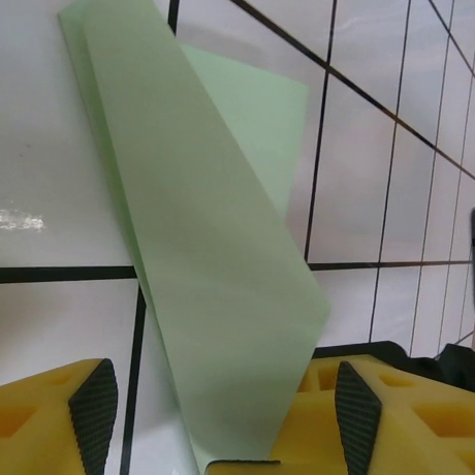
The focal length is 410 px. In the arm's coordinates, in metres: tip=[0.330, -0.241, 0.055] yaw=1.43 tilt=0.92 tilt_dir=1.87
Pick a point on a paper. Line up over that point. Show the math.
Paper: pixel (214, 320)
Where the gripper would land: (110, 331)
Error right in the image ≈ 0.029 m
Error up in the image ≈ -0.001 m
Image right, in the arm's axes = (cos(yaw), sin(yaw)) = (cos(1.43), sin(1.43)) = (0.140, 0.990)
Image up, in the arm's axes = (-sin(yaw), cos(yaw)) = (-0.990, 0.140)
Move = error right × image right + error up × image up = 0.029 × (0.140, 0.990) + (-0.001) × (-0.990, 0.140) = (0.005, 0.029) m
New position = tip + move = (0.330, -0.241) + (0.005, 0.029) = (0.335, -0.212) m
Distance to move = √(0.005² + 0.029²) = 0.029 m
Lined up to begin with (within 0.02 m)? 0.029 ≥ 0.02, so no
